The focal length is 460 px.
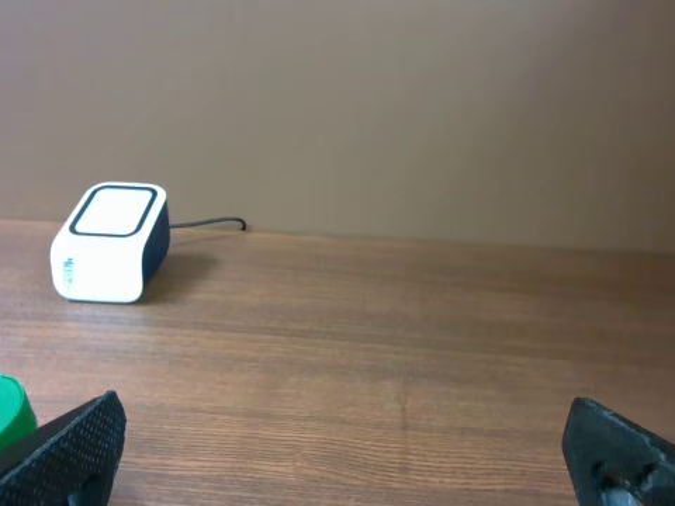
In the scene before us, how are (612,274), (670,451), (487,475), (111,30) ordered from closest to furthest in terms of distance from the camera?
1. (670,451)
2. (487,475)
3. (111,30)
4. (612,274)

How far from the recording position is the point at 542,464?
1.015 ft

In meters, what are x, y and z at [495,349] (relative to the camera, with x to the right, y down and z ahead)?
(0.148, 0.090, 0.423)

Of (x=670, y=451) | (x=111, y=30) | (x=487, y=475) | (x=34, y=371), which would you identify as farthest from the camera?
(x=111, y=30)

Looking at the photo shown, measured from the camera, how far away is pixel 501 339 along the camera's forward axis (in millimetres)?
437

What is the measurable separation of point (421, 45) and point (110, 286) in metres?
0.430

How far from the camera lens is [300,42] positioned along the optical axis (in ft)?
1.736

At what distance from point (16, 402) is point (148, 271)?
259 mm

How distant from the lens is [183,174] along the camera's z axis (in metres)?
0.606

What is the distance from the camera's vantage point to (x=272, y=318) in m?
0.450

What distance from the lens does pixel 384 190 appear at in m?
0.609

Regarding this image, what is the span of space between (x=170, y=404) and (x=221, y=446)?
0.059m

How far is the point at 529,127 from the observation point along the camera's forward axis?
22.35 inches

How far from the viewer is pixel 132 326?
42.7 cm

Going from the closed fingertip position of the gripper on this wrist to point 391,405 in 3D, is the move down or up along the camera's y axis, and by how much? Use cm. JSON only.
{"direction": "down", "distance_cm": 8.4}

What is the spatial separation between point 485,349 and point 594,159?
1.086ft

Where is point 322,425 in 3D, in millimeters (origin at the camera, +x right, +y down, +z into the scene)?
(-11, 125, 332)

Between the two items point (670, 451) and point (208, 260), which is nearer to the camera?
point (670, 451)

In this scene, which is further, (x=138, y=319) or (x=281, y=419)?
(x=138, y=319)

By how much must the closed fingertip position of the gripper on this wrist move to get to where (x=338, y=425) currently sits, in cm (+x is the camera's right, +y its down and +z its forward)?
(-0.1, 9.1, 23.8)

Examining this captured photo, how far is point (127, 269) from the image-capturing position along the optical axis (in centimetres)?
44.5

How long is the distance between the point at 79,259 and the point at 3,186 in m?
0.284

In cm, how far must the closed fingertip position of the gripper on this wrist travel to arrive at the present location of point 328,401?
27.0

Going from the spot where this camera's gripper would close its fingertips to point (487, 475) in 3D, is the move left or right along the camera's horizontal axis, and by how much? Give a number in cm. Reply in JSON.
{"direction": "right", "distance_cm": 9.8}

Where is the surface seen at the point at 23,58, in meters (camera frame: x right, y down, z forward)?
(-0.373, -0.232, 0.542)

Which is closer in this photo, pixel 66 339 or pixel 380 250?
pixel 66 339

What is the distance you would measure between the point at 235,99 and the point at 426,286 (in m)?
0.323
